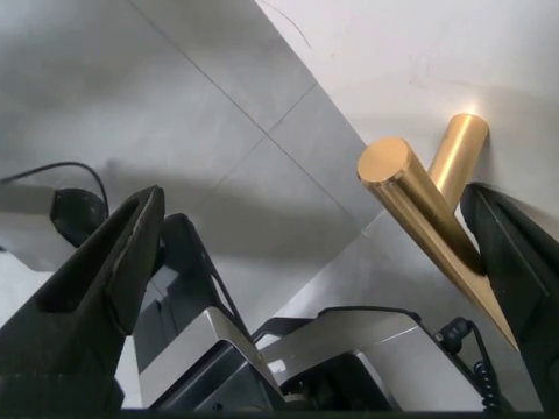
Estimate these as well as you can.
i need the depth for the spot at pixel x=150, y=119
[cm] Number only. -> 57.4
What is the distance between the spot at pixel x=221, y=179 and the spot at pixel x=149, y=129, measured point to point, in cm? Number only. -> 15.3
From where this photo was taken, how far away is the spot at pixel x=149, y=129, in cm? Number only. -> 58.7
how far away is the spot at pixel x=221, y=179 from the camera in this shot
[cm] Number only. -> 68.3
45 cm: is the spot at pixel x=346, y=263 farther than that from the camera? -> Yep
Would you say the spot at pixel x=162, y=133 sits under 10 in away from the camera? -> Nope
